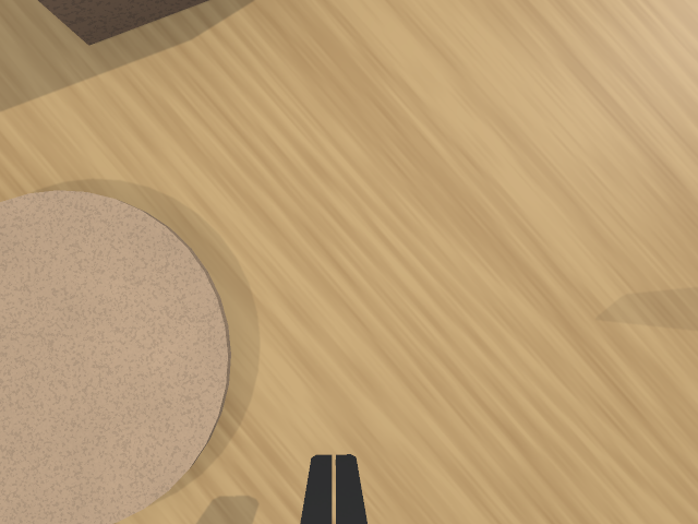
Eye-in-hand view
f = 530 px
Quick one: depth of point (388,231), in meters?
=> 0.162 m.
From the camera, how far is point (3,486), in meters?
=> 0.156 m.
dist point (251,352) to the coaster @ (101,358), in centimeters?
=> 4.4 cm.
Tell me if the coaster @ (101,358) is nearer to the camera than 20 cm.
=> Yes.
